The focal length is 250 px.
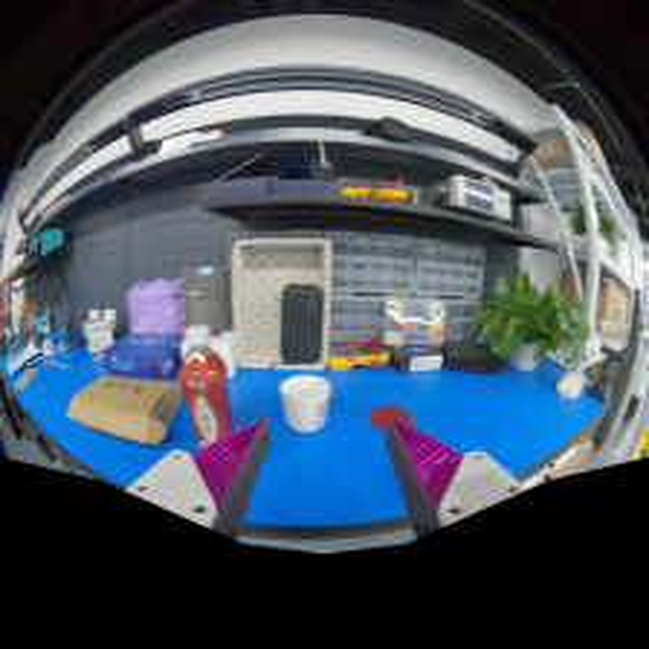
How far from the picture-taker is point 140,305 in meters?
0.635

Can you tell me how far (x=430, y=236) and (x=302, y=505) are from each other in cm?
93.5

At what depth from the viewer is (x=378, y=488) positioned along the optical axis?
0.304 m

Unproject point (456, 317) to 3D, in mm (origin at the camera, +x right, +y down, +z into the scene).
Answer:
(455, -20, 805)

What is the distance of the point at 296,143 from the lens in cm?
61.4

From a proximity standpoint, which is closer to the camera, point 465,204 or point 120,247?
point 465,204

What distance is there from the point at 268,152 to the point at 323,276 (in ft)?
1.516

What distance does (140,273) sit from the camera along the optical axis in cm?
84.9

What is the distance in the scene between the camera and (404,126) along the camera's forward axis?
56.7cm

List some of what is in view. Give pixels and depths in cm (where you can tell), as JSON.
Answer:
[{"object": "cardboard box", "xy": [123, 409], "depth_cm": 31.7}, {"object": "white cup", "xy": [305, 404], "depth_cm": 40.6}, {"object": "blue table", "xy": [320, 479], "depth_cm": 32.3}, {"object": "red bottle", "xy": [204, 389], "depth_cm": 27.6}, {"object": "red disc", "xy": [386, 415]}, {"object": "green plant", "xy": [528, 314], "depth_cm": 57.4}]

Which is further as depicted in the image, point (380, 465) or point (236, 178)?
point (236, 178)

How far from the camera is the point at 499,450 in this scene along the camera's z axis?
33.6cm

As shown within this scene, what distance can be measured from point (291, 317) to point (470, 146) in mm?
993

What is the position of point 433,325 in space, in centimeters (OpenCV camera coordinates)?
(33.3, 0.9, 74.2)

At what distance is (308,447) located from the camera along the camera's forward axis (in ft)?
1.298

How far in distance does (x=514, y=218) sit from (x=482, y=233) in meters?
0.369

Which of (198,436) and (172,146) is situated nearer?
(198,436)

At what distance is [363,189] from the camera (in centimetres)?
62.0
